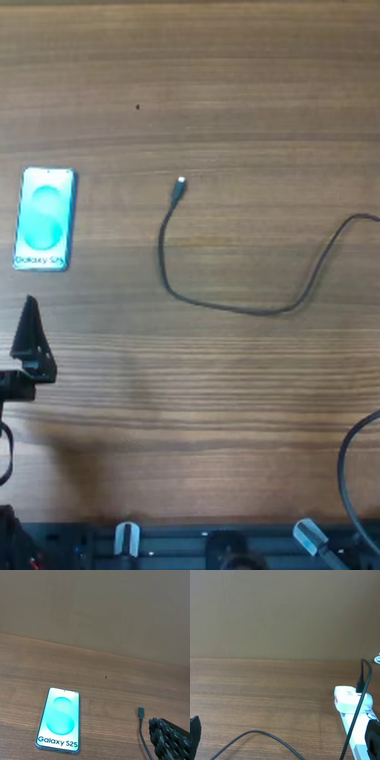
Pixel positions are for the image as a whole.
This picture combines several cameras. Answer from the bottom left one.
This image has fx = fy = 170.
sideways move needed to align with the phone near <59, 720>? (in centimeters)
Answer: 2.8 cm to the left
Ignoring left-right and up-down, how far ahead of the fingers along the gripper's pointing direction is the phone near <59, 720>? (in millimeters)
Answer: 162 mm
